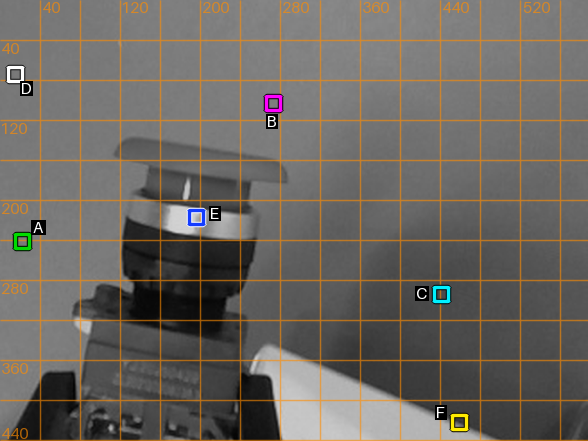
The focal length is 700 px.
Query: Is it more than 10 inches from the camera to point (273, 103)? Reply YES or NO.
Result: YES
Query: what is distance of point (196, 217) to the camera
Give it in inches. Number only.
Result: 5.5
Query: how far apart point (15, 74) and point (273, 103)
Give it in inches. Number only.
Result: 6.5
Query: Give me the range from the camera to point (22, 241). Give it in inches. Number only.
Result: 17.2
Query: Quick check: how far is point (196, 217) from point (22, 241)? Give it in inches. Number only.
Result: 13.2
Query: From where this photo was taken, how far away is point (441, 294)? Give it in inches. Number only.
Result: 16.2
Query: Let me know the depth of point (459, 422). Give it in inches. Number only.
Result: 16.8
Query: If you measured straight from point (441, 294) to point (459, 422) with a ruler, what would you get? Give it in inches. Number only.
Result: 3.0
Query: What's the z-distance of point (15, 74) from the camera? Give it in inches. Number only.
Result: 16.2
